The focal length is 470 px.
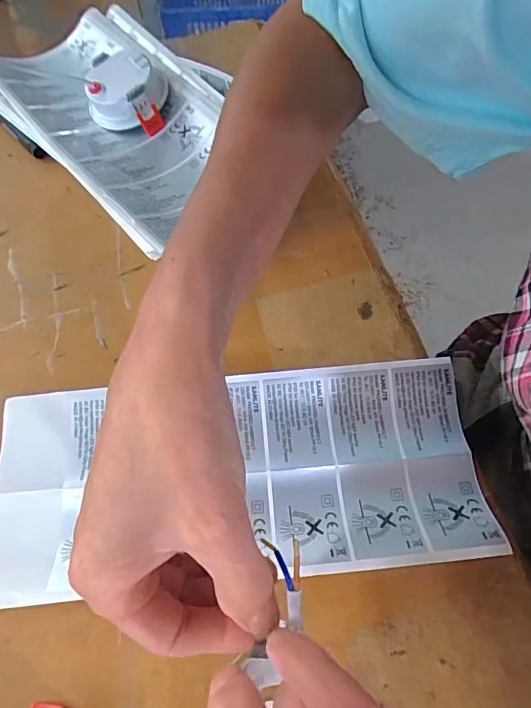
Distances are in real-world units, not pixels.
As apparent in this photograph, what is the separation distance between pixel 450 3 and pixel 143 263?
10.01 inches

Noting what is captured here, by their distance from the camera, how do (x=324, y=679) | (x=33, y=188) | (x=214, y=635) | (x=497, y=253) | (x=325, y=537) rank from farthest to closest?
(x=497, y=253) → (x=33, y=188) → (x=325, y=537) → (x=214, y=635) → (x=324, y=679)

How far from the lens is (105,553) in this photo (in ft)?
0.485

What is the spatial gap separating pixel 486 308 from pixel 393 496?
1.237 metres

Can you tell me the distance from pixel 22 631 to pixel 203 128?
0.379 metres

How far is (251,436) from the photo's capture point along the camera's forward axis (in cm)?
30.4

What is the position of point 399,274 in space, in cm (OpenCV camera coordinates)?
(39.5, -23.4, 138.8)

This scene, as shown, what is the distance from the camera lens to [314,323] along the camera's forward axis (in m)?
0.349

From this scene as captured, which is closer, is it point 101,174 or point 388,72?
point 388,72

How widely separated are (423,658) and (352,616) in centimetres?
4.0

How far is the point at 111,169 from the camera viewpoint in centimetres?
38.2

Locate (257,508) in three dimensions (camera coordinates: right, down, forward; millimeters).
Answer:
(-5, 93, 284)

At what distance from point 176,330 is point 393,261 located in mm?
1348

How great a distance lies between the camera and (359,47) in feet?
0.766

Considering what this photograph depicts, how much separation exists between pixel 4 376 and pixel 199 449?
0.241m

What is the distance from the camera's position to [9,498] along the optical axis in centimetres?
28.3

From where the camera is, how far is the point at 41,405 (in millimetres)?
311

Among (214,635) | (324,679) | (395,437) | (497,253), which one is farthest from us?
(497,253)

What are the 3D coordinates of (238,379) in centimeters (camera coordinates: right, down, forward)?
(-1.7, 1.7, 30.9)

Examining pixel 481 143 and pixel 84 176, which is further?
pixel 84 176

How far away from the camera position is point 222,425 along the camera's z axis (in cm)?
15.7

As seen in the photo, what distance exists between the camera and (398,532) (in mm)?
268
